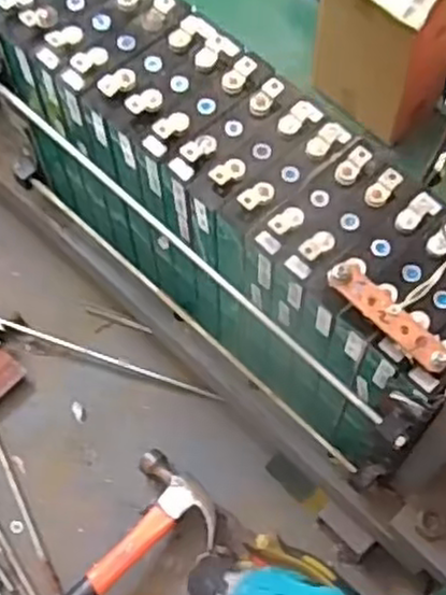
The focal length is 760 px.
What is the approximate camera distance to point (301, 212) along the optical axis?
1.932 ft

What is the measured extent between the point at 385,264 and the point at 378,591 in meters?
0.35

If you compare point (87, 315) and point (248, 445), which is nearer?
point (248, 445)

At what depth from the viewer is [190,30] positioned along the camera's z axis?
2.234 feet

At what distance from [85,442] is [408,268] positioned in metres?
0.42

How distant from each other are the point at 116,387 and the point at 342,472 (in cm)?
27.9

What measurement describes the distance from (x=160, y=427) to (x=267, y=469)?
0.12 m

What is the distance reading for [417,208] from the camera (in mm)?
592

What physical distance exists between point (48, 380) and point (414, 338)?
46.2 cm

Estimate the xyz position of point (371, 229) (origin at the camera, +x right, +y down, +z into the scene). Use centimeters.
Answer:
(11.4, -4.9, 59.1)

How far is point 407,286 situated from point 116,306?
401 mm

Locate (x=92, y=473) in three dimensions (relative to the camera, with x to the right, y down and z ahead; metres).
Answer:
(-0.137, 0.188, 0.800)

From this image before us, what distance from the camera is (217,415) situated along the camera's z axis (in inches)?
32.55

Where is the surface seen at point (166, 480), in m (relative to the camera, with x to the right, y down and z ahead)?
(-0.059, 0.189, 0.772)

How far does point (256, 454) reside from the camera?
80.5cm

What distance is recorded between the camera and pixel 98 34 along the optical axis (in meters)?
0.69

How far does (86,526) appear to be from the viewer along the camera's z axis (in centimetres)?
76.8

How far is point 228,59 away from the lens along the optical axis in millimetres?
678

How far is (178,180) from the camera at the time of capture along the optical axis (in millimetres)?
623
